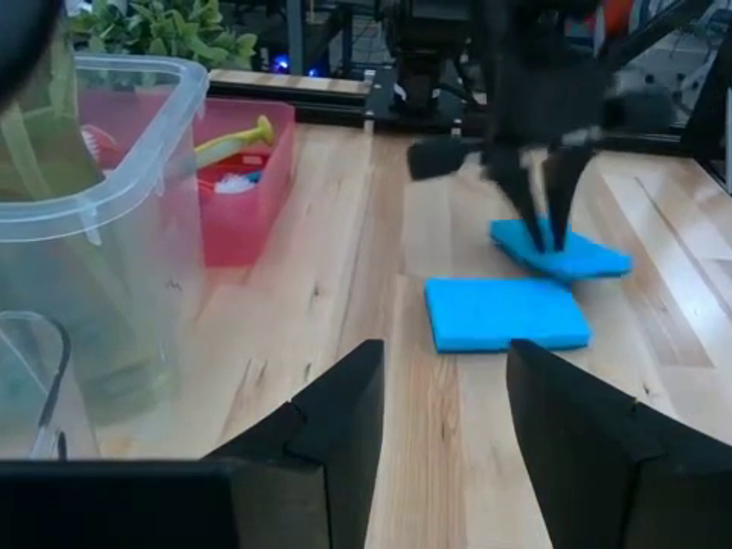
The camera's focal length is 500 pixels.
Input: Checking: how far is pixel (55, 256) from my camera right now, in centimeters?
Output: 19.3
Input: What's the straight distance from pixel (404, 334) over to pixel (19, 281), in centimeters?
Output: 21.5
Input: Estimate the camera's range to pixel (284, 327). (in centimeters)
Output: 34.0
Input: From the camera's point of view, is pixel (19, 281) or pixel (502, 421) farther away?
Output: pixel (502, 421)
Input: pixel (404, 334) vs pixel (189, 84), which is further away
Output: pixel (404, 334)
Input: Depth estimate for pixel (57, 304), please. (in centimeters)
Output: 20.9
